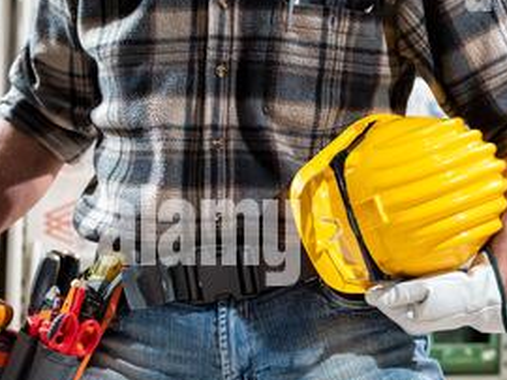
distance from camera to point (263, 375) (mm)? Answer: About 1817 mm
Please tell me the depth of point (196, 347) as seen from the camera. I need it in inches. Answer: About 72.0 in
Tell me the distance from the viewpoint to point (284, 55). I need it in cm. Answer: About 187.2 cm
